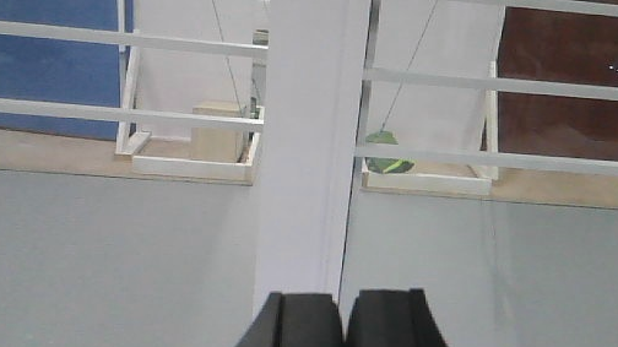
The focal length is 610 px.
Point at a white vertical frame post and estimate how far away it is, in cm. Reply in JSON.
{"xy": [316, 109], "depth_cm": 49.6}
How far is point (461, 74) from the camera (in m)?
0.502
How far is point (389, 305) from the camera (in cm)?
10.1
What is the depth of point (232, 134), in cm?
53.7
